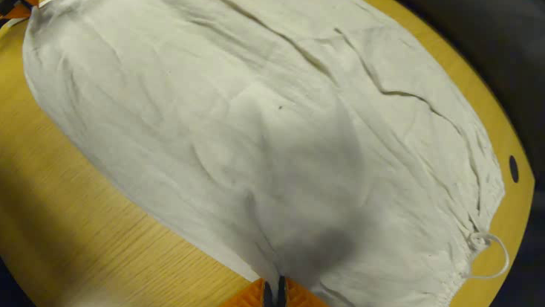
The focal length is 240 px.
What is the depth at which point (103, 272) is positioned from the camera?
0.450 ft

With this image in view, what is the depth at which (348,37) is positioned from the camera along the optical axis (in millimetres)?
243

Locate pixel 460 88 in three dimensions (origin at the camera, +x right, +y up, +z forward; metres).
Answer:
(0.298, 0.132, 0.281)

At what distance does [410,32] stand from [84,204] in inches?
19.13

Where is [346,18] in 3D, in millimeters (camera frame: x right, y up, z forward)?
(96, 208, 259)

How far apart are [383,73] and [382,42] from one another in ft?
0.23

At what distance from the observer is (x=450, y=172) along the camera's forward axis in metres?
0.21

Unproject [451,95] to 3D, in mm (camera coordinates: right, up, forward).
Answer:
(252, 105, 262)

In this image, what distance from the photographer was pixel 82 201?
0.15 metres

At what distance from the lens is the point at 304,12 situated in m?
0.24

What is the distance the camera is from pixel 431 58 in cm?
28.2

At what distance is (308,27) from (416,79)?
0.15 meters

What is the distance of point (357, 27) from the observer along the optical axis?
0.840 ft

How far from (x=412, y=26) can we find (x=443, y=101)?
0.18m

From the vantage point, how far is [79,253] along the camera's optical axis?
137 millimetres

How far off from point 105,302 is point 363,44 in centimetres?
40.4

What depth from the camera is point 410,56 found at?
0.870ft
